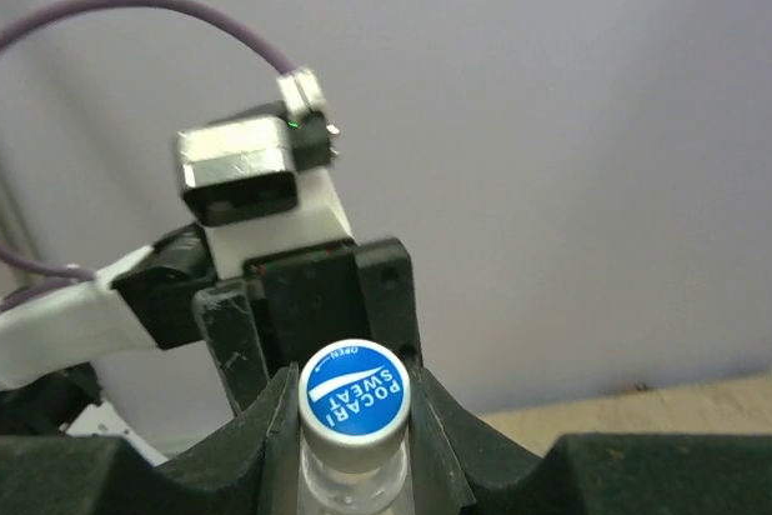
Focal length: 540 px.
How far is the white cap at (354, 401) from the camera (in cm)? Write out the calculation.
True size ≈ 2.9 cm
Edge pixels: (354, 339), (354, 471)
Size in the image = 471 - 339 = 132 px
Distance from the camera = focal length × true size / size in the image = 540 × 2.9 / 132 = 11.9 cm
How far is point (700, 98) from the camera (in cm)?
63.9
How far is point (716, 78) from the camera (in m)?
0.628
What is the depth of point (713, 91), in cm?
63.6
